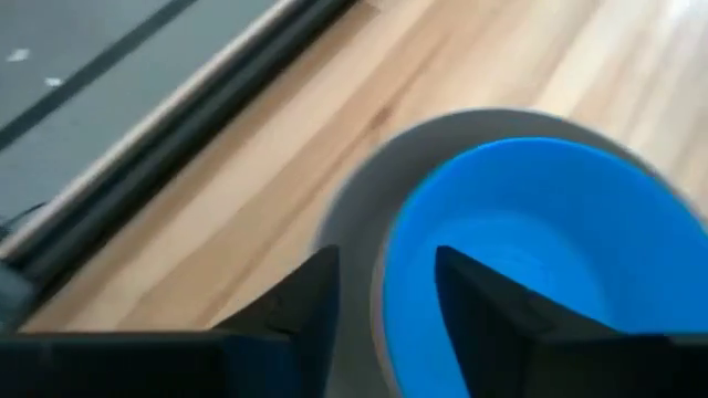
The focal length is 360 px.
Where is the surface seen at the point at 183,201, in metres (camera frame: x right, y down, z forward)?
(-0.090, 0.000, 0.184)

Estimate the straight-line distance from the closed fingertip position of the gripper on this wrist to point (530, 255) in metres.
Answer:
0.06

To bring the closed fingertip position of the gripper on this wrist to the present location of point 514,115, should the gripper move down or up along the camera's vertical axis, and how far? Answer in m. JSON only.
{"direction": "up", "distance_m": 0.053}

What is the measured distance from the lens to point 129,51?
49.81 inches

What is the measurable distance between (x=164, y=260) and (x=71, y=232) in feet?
0.13

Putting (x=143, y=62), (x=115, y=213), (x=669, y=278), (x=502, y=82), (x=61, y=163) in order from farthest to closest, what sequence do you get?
(x=143, y=62)
(x=61, y=163)
(x=502, y=82)
(x=115, y=213)
(x=669, y=278)

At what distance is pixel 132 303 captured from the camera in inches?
6.60

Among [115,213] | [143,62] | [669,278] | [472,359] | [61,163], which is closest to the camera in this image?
[472,359]

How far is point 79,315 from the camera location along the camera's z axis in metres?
0.17

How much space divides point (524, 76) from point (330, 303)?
0.20 metres

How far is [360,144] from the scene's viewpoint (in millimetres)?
198

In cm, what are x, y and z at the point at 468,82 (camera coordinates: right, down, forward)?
(6.7, -7.2, 21.4)

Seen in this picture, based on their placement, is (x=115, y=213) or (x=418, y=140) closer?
(x=418, y=140)

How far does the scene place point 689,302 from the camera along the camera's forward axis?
0.11m

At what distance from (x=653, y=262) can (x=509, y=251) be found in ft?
0.15

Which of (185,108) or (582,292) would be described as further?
(185,108)

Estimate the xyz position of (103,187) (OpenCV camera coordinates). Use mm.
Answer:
(-120, -7, 167)

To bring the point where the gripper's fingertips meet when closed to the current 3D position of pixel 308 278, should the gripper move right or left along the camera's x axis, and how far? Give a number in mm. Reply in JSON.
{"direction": "left", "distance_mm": 21}

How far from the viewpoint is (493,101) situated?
0.21 m

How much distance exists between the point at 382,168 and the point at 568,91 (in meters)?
0.15

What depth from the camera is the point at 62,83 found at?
1.21 m

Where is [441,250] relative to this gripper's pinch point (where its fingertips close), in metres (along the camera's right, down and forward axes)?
(0.014, -0.005, -0.007)

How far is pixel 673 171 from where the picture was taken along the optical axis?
20.1 cm

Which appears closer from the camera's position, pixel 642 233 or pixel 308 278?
pixel 308 278

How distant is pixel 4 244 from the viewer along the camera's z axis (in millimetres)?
157

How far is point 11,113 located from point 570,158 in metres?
1.62

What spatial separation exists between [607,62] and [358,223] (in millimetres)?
206
